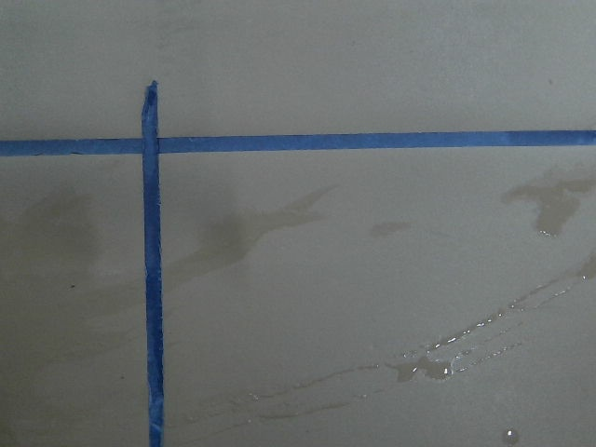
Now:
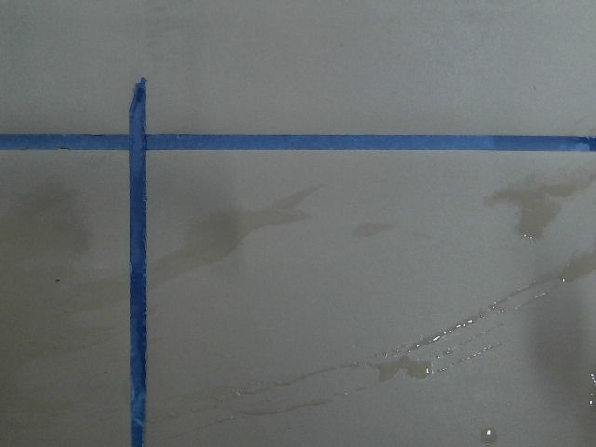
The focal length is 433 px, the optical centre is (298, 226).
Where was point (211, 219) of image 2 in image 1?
[225, 221]
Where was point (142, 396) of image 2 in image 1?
[160, 401]
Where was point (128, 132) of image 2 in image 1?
[140, 136]
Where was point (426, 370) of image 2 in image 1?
[445, 370]
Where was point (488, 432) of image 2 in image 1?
[509, 433]
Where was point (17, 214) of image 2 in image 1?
[31, 220]
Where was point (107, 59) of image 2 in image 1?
[118, 62]
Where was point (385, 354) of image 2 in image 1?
[403, 355]
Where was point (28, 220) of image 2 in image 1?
[42, 226]
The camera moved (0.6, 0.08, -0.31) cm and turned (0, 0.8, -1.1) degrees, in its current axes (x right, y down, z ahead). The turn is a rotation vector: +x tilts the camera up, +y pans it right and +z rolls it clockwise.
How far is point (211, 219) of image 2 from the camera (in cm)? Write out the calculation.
Same point in image 1: (225, 221)
Lens distortion: small
Without the rotation = (225, 221) rotated by (0, -0.8, 1.1) degrees = (219, 220)
Parallax in x = 219 - 211 = 8 px, too small to triangulate
Depth ≈ 28.6 cm
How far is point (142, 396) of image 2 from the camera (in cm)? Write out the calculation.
Same point in image 1: (160, 401)
Lens distortion: small
Without the rotation = (160, 401) rotated by (0, -0.8, 1.1) degrees = (150, 399)
Parallax in x = 150 - 142 = 8 px, too small to triangulate
Depth ≈ 28.2 cm
